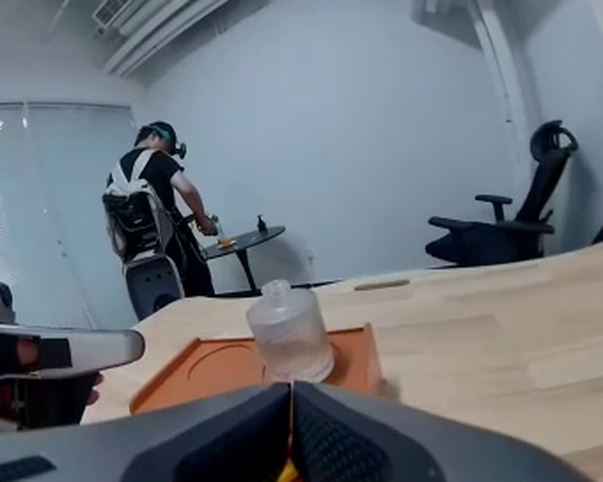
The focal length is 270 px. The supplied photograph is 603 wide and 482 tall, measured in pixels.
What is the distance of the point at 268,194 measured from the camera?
2308 mm

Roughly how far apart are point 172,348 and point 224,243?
60.56 inches

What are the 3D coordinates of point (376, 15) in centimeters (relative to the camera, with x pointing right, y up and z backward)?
(56.8, 167.4, -162.4)

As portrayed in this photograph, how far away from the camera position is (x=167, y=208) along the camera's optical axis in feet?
4.340

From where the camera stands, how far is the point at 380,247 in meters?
2.104

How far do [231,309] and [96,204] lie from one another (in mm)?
2101

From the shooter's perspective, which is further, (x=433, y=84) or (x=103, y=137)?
(x=103, y=137)

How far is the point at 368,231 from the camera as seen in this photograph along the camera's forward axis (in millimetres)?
2104

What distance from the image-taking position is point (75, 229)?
5.775 feet

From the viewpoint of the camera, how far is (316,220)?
7.317 feet

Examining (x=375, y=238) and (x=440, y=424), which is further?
(x=375, y=238)

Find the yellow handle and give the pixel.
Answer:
[284, 477]

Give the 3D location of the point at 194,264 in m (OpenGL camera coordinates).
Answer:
(-0.616, -0.136, -1.463)

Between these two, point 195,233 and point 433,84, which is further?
point 195,233

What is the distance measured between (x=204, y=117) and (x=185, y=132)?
0.274m

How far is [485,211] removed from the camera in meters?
1.735

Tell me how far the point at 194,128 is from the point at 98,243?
54.31 inches

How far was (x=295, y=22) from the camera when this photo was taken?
182.8cm
